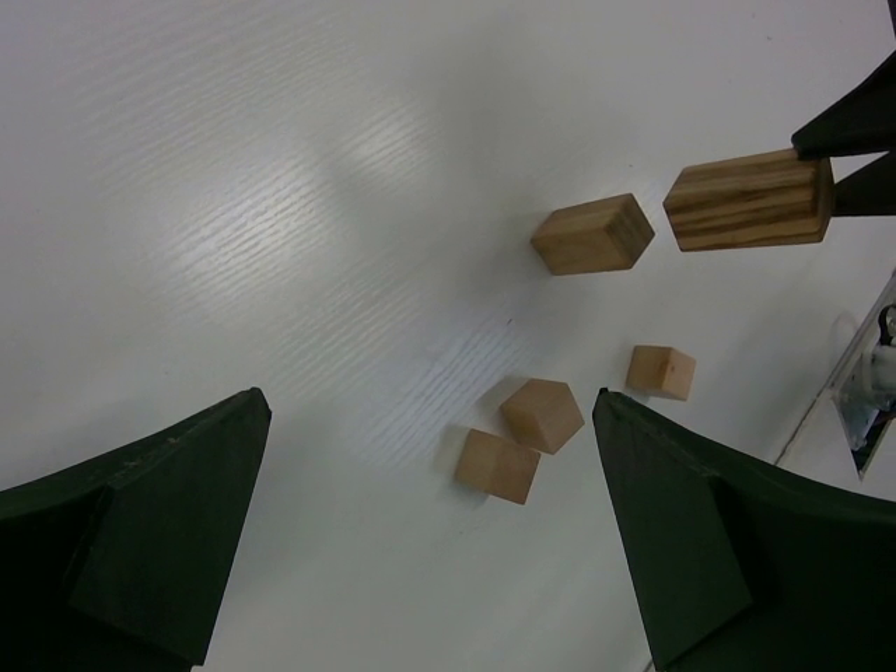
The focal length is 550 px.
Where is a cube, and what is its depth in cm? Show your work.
Pixel: (598, 237)
Edges: (537, 252), (649, 226)
Span in the image = sqrt((649 - 537)^2 + (252 - 226)^2) = 115 px
Actual span ≈ 6.5 cm
Depth = focal length * actual span / span in the image = 550 * 6.5 / 115 = 31.1 cm
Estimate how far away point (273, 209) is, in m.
0.25
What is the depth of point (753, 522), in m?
0.07
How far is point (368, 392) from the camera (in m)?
0.28
